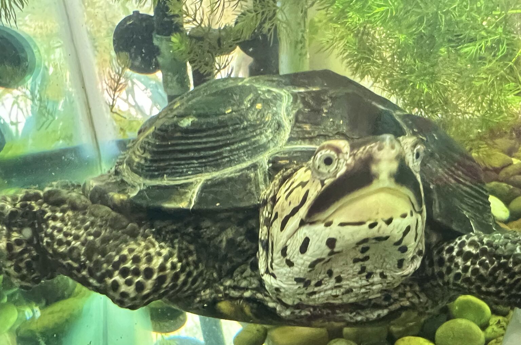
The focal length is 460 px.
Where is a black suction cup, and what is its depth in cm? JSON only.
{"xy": [137, 42], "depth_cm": 23.1}
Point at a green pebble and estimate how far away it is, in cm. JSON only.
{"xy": [471, 310], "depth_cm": 21.2}
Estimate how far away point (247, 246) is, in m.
0.195
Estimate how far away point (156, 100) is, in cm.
24.8
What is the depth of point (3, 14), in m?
0.216
